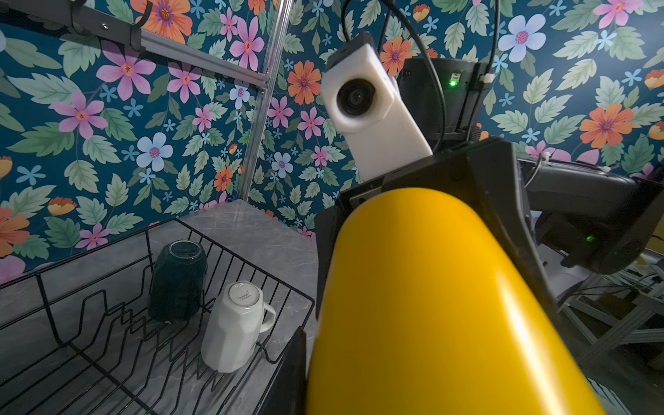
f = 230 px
**Which way, up or down in its own camera frame, should the end effector shift to point directly at the rack at column 88, row 358?**
down

**How much more forward travel do the fingers need to be level with the rack at column 88, row 358?**
14.1 centimetres

**Align with the rack at column 88, row 358: left or right?**
left

**Which side of the fingers is the white mug on, and how far over?**
left: 12.0 centimetres

